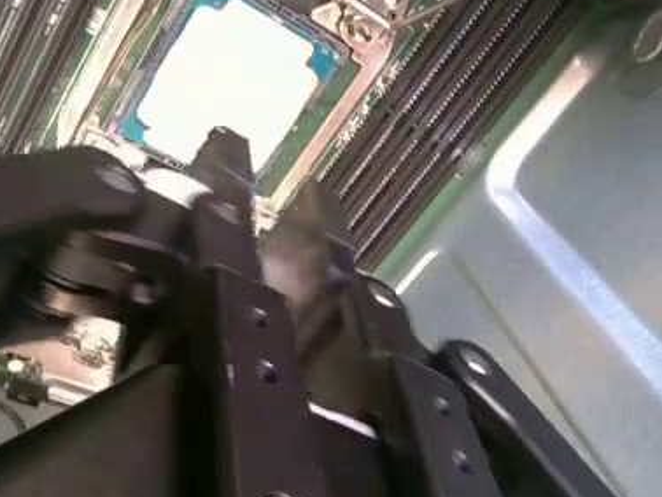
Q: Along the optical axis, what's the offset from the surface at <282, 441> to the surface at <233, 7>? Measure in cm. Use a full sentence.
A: Subtracting the depth of the surface at <282, 441> from that of the surface at <233, 7> gives 11.1 centimetres.
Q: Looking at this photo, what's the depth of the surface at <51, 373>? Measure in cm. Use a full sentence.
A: The distance from the camera to the surface at <51, 373> is 24.6 centimetres.
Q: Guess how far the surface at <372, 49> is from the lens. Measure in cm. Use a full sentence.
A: The camera is separated from the surface at <372, 49> by 20.6 centimetres.
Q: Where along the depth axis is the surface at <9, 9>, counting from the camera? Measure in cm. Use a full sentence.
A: Seen from the camera, the surface at <9, 9> lies at a depth of 17.2 centimetres.
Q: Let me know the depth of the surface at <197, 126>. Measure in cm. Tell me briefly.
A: The surface at <197, 126> is at a depth of 20.1 centimetres.
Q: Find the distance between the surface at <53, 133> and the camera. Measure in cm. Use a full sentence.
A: Measured from the camera, the surface at <53, 133> is 19.6 centimetres away.
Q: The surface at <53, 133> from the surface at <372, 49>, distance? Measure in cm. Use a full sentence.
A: A string stretched from the surface at <53, 133> to the surface at <372, 49> would measure 9.8 centimetres.
